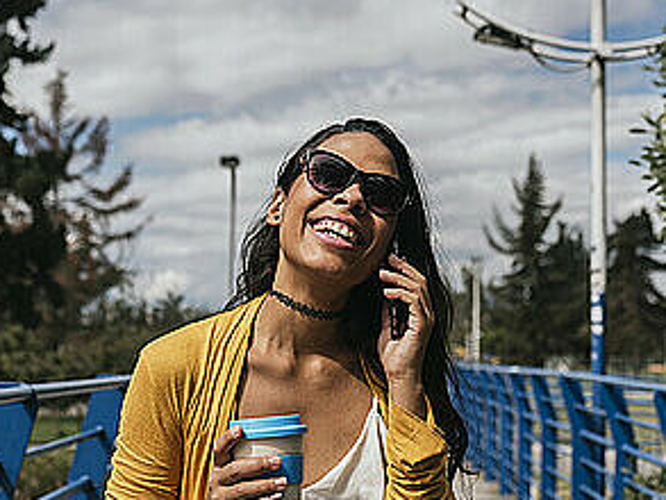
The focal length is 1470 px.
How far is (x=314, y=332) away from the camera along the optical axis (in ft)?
8.27

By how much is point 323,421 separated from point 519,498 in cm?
1005

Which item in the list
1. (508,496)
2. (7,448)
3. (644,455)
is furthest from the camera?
(508,496)

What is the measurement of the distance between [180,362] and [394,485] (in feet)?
1.33

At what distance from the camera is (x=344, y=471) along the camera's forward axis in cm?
240

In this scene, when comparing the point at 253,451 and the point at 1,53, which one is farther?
the point at 1,53

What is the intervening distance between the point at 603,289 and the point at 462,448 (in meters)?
15.1

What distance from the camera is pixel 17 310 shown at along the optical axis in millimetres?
38018

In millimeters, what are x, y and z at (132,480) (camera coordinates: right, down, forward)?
(-327, 377, 2396)

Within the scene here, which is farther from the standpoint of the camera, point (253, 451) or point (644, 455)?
point (644, 455)

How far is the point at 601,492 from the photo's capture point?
361 inches

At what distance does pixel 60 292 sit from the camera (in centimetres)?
3884

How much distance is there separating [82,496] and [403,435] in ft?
10.3

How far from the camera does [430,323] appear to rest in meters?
2.43

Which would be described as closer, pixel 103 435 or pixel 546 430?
pixel 103 435

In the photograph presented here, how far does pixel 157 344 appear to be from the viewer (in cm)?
244

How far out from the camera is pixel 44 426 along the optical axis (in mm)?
64340

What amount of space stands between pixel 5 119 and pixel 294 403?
3773 cm

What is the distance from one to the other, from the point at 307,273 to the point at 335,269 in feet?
0.17

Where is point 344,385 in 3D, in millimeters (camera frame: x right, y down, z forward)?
(19, 231, 2503)

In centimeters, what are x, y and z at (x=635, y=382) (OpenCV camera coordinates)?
(145, 64, 705)

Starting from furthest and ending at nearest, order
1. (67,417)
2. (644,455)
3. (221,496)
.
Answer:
(67,417), (644,455), (221,496)

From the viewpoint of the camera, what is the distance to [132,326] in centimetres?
4883
